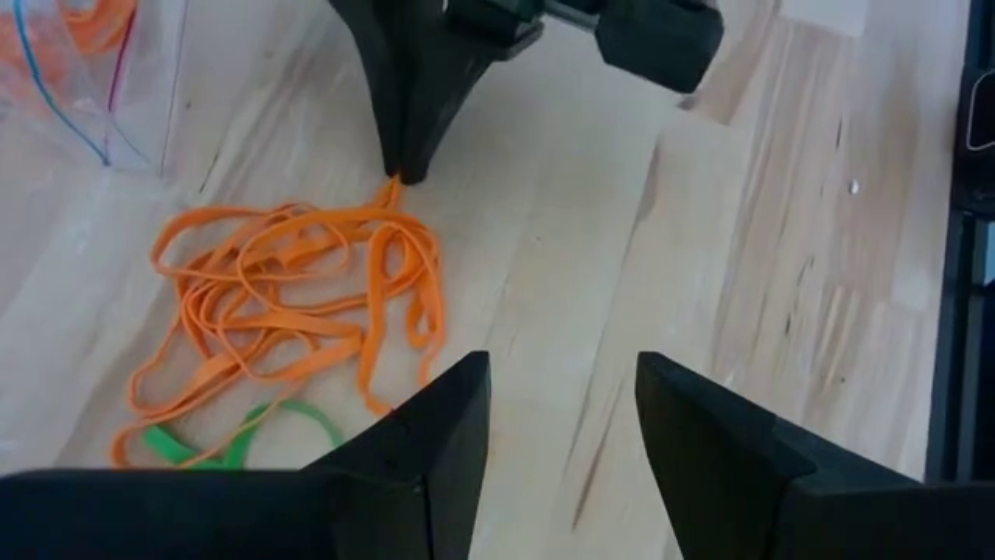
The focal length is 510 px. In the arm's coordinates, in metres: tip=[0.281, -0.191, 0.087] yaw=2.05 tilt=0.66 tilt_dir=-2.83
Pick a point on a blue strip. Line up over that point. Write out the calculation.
Blue strip: pixel (39, 84)
Going straight down, the gripper lands at: (500, 402)
Gap right in the picture ≈ -0.197 m
Gap up in the picture ≈ 0.129 m
Picture right, in the arm's axes = (cos(yaw), sin(yaw)) = (cos(2.05), sin(2.05)) = (-0.461, 0.887)
Picture up, in the arm's axes = (-sin(yaw), cos(yaw)) = (-0.887, -0.461)
Move = gap right × picture right + gap up × picture up = -0.197 × (-0.461, 0.887) + 0.129 × (-0.887, -0.461) = (-0.024, -0.234) m
Target = tip + move = (0.281, -0.191) + (-0.024, -0.234) = (0.257, -0.425) m
Length of the move = √((-0.024)² + (-0.234)²) = 0.235 m
Lined up to begin with (within 0.02 m)? 0.235 ≥ 0.02, so no
